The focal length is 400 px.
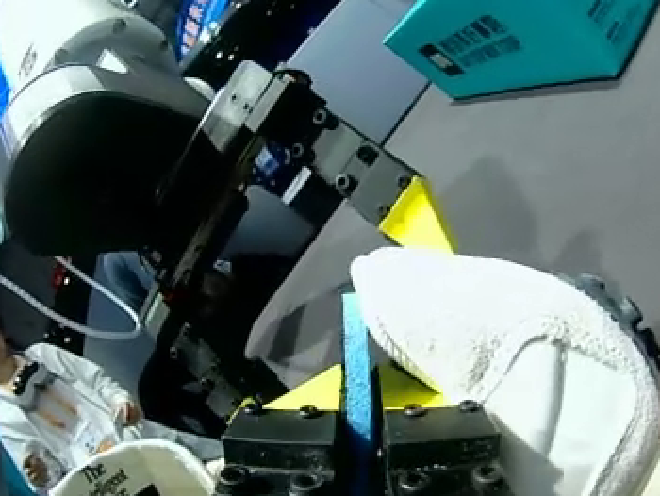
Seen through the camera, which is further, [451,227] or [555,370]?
[451,227]

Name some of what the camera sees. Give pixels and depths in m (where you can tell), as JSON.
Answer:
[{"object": "white heel collar", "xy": [504, 357], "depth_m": 0.078}, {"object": "insole", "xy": [357, 327]}]

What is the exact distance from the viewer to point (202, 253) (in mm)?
172

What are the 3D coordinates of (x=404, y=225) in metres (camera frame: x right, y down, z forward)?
(0.023, -0.007, 0.122)

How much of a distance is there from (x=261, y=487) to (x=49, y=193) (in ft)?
0.36

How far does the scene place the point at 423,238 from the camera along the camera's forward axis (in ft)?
0.39

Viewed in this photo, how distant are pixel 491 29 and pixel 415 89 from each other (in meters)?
2.30

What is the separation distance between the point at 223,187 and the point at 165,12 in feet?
19.54

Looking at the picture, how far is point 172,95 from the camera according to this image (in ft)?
0.48

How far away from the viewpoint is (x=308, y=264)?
796 millimetres

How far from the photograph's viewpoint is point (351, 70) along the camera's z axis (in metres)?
2.32

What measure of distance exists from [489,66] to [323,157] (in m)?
0.33

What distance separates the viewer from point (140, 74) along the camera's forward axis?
14.3 cm

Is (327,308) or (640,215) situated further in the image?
(327,308)

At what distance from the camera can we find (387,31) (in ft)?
7.37

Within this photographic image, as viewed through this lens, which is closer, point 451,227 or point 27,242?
point 27,242

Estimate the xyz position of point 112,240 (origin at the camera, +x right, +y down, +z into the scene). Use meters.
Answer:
(-0.089, -0.002, 0.146)

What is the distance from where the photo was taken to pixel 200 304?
19.0 cm
